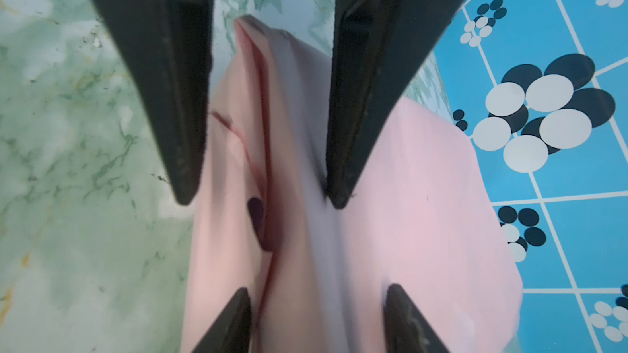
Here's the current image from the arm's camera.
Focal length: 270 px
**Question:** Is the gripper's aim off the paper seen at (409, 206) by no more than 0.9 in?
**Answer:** no

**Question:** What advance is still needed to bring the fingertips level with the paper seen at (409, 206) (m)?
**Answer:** 0.046 m

